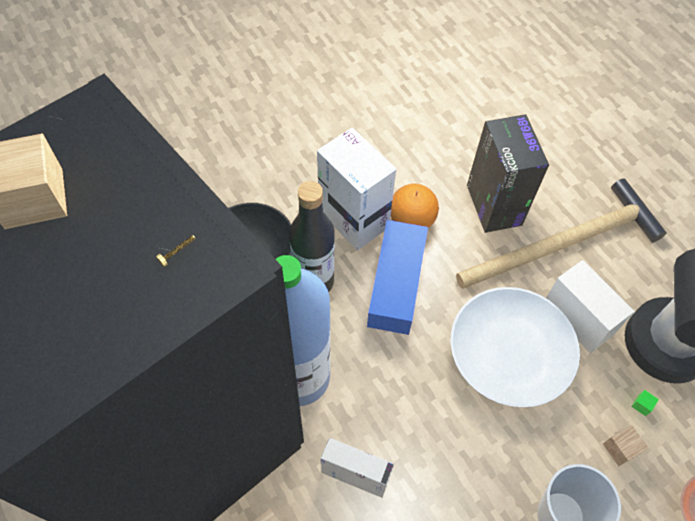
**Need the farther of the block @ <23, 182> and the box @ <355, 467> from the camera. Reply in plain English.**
Of the block @ <23, 182> and the box @ <355, 467>, the one with the larger depth is the box.

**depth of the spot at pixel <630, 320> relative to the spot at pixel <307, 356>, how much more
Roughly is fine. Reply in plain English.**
The camera's distance to the spot at pixel <630, 320> is greater than its distance to the spot at pixel <307, 356> by 197 millimeters.

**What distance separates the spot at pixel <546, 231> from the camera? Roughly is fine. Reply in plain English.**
The estimated depth of the spot at pixel <546, 231> from the camera is 1106 millimeters.

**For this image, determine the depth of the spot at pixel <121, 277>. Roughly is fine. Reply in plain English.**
The spot at pixel <121, 277> lies at roughly 509 millimeters from the camera.

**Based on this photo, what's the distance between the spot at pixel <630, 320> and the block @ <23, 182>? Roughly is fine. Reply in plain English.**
The actual distance between the spot at pixel <630, 320> and the block @ <23, 182> is close to 826 millimeters.

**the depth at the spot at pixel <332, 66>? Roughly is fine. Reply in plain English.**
From where the picture was taken, the spot at pixel <332, 66> is about 1268 millimeters away.

